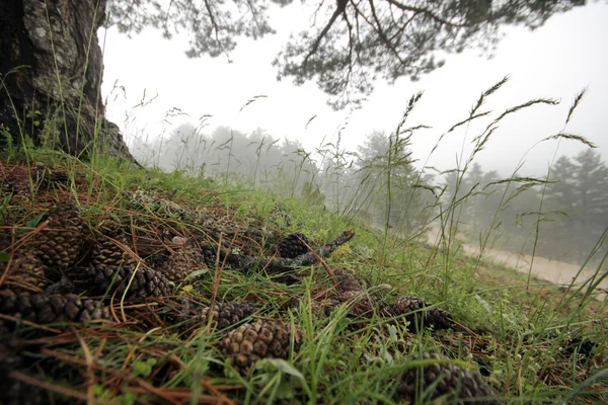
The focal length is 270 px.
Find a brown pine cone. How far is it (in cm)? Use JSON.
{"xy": [258, 343], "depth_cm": 17.4}
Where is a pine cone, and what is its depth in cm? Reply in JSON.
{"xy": [122, 271], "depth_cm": 20.5}
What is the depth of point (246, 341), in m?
0.17
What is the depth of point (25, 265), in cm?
18.1
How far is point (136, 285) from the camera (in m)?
0.20
